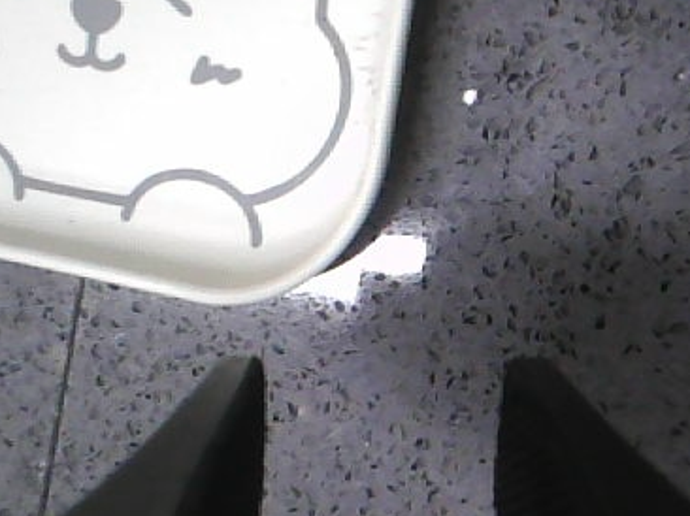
Query: how much do i slide the jaws over and up or down so they're lined up on the tray seen at (95,27)
In mm, please.
Result: 60 to the left / 33 up
Query: With 170 mm more along my pointing direction, would I still be short of the tray seen at (95,27)?
Result: No
